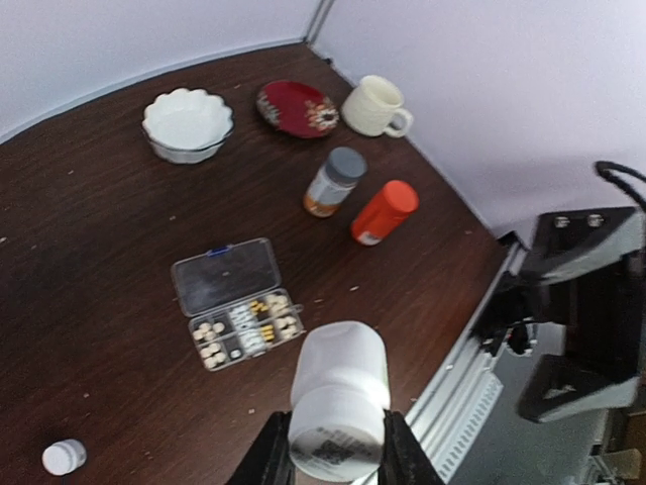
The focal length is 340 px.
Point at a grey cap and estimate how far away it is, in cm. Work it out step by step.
Location: (346, 166)
Opposite edges: (328, 157), (362, 174)
Span in pixels = √((362 - 328)² + (174 - 157)²) = 38 px
Real span ≈ 5.0 cm
Distance = focal length · real span / span in pixels = 340 · 5.0 / 38 = 44.7 cm
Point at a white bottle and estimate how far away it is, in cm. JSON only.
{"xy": [339, 389], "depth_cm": 8.4}
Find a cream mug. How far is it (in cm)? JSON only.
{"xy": [375, 101], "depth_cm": 58.4}
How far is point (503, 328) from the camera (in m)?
0.560
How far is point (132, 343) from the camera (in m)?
0.336
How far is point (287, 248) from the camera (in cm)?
47.3
